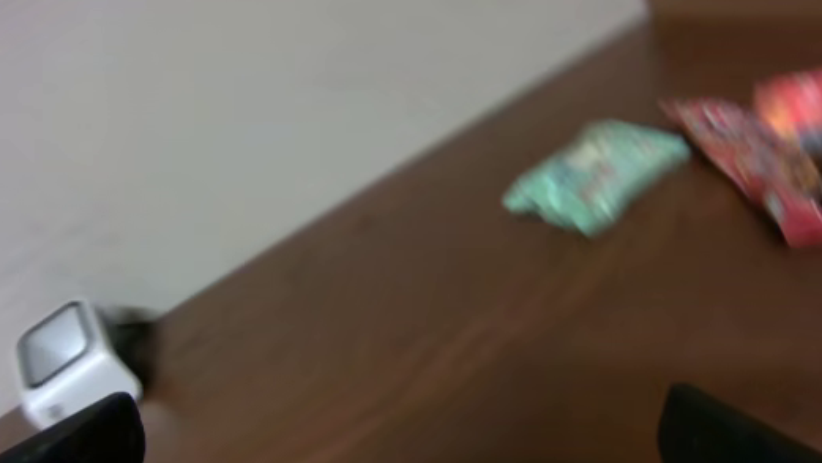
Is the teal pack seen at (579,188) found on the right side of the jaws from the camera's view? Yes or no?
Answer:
yes
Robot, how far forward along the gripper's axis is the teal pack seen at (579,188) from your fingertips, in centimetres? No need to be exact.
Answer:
31cm
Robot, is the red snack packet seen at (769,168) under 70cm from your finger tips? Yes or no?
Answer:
yes
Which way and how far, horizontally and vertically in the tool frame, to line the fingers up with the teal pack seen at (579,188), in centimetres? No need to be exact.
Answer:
right 14cm, down 5cm
